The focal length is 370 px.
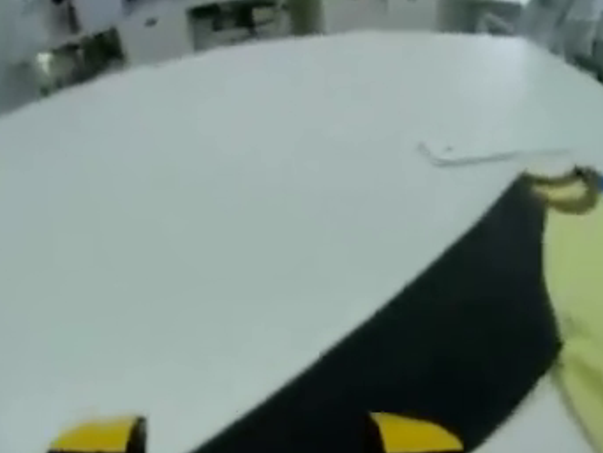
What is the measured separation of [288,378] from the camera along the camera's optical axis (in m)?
0.231

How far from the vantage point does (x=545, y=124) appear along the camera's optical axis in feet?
1.643

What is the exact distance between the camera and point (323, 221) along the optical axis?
13.50 inches

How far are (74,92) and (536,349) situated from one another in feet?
3.209

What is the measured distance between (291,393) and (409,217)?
19.7 cm

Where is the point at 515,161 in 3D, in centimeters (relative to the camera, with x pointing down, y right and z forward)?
(-8.7, 27.3, 41.6)

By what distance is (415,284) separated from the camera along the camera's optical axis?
0.925 ft

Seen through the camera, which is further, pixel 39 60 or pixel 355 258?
pixel 39 60

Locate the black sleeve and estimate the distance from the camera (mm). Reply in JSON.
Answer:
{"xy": [379, 386], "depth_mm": 221}

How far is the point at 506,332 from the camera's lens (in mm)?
242

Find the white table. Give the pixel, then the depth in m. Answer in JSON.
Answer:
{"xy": [115, 201], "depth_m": 0.384}

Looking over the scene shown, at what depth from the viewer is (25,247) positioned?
0.338 metres

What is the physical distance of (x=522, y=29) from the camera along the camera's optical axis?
1.694m

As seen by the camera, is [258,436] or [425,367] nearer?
[258,436]

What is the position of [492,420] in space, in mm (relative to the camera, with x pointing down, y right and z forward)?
(119, 128, 195)

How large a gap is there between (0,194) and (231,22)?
14.169 ft

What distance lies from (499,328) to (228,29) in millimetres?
4603

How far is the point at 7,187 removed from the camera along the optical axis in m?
0.444
